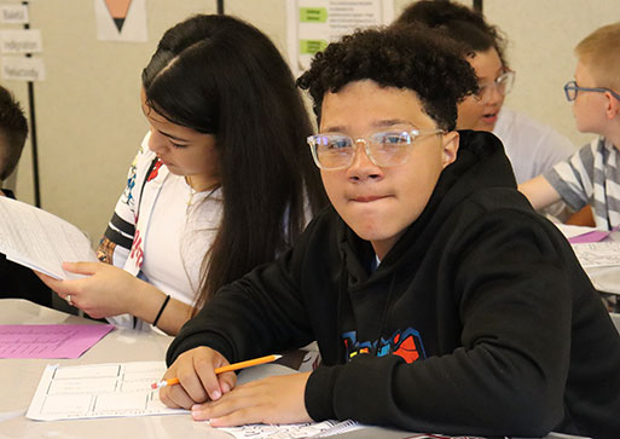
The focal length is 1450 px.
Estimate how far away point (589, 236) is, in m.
2.354
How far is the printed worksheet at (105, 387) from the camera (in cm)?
163.0
